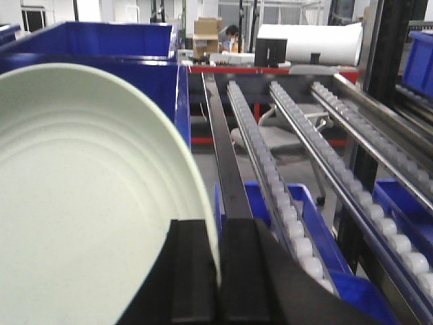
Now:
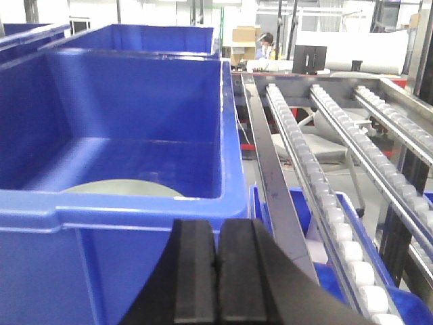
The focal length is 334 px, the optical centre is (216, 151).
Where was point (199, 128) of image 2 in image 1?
hidden
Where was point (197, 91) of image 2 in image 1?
[155, 95]
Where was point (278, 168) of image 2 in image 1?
[236, 169]
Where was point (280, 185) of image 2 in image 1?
[237, 187]
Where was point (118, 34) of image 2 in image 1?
[73, 33]
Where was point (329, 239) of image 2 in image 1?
[283, 236]
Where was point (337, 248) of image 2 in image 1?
[290, 245]
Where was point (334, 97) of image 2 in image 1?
[291, 94]
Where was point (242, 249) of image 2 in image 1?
on the gripper
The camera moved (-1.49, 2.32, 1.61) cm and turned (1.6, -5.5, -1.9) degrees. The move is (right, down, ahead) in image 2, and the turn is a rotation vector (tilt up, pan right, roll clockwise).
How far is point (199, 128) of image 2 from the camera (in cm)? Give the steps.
Match in image 1: hidden, so can't triangulate
Depth by eye: about 67.5 cm
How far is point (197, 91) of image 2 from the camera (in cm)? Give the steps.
Match in image 1: (155, 95)
Lens distortion: small
Without the rotation = (155, 95) rotated by (-1.6, 5.5, 1.9) degrees = (190, 104)
Shift in y = 104 - 91 = 13 px
Pixels from centre = 104 - 151 = -47 px
Depth = (focal length * move down - pixels from centre * move ahead) / shift = (334 * 2.32 - (-47) * 1.61) / 13 = (774.88 - (-75.67)) / 13 = 850.55 / 13 = 65.4 cm
